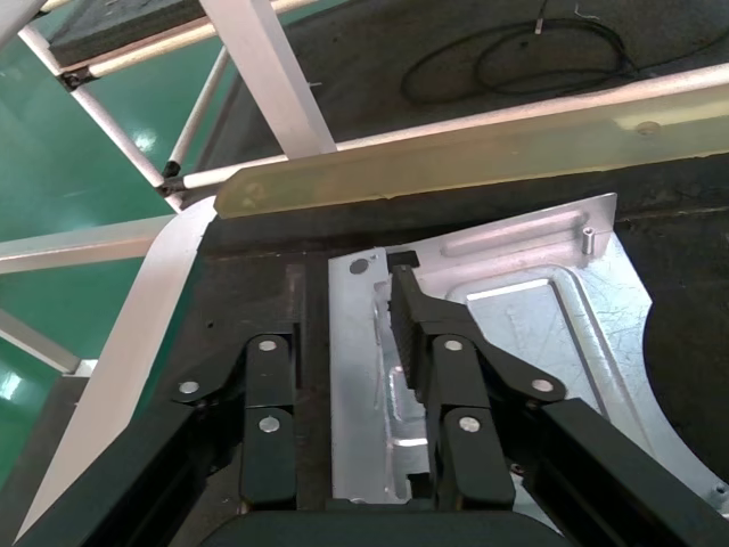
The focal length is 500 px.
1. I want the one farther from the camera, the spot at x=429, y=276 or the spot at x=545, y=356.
spot at x=429, y=276
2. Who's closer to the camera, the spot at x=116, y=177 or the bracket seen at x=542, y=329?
bracket seen at x=542, y=329
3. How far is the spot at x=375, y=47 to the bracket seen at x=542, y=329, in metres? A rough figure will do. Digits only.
1.10
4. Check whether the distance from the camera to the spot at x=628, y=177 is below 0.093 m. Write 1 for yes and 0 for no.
0
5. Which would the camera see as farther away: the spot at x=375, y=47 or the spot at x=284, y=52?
spot at x=375, y=47
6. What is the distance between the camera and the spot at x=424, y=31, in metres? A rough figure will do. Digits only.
1.12
